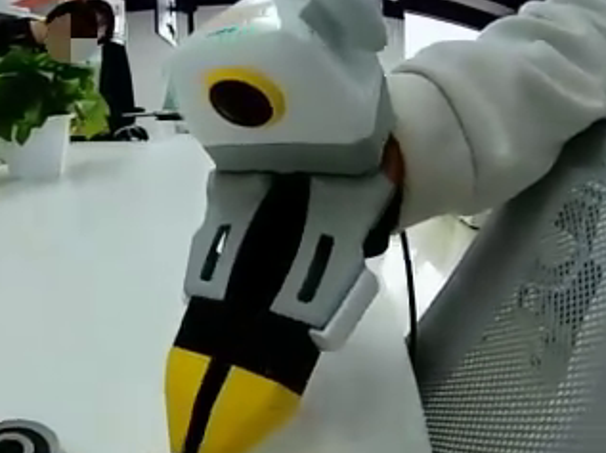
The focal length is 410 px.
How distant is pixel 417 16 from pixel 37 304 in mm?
6148

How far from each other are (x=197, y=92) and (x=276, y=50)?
3.2 cm

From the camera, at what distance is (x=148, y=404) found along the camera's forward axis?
6.42 inches

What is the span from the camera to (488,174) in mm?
219

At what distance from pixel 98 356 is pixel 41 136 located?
2.121 ft

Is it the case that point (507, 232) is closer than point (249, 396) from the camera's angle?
No

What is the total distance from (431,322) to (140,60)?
17.950ft

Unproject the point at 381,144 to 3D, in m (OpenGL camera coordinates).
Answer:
(0.030, 0.031, -0.148)

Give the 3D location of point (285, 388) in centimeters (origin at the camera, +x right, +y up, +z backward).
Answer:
(-0.4, -5.3, -12.7)

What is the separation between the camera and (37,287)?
25.2 centimetres

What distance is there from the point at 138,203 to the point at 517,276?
1.522ft

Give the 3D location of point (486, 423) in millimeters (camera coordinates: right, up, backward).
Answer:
(102, -91, -176)

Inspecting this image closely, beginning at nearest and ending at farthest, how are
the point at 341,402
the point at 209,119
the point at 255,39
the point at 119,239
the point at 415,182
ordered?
the point at 255,39
the point at 209,119
the point at 341,402
the point at 415,182
the point at 119,239

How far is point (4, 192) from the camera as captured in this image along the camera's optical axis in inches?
21.75

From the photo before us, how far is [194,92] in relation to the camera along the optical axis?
0.131 metres

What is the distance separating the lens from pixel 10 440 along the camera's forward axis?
0.325 feet

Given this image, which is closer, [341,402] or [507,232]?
[341,402]

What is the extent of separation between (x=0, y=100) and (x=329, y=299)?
74.3 centimetres

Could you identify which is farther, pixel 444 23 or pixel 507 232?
pixel 444 23

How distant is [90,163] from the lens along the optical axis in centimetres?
87.4

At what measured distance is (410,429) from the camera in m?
0.178

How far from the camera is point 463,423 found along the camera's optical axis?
18.8 cm

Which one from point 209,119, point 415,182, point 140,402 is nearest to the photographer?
point 209,119
